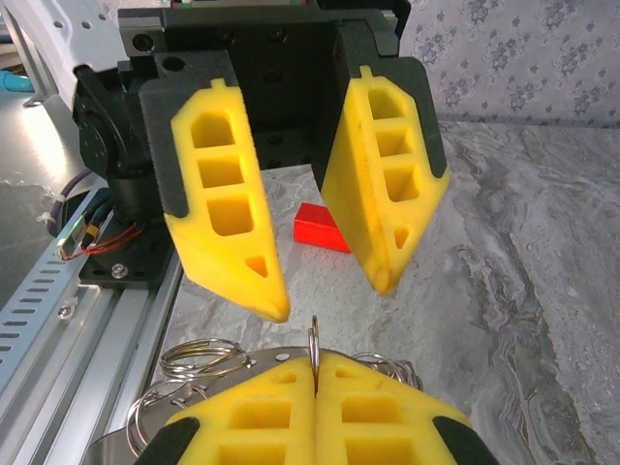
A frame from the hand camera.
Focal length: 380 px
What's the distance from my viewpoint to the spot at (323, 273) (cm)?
approximately 35.4 cm

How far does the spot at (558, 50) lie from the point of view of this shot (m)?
approximately 0.595 m

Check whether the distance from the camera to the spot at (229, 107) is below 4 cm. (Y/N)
N

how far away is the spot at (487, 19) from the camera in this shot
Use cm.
approximately 56.5 cm

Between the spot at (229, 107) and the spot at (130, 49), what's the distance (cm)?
approximately 4.0 cm

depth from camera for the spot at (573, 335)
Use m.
approximately 0.317 m

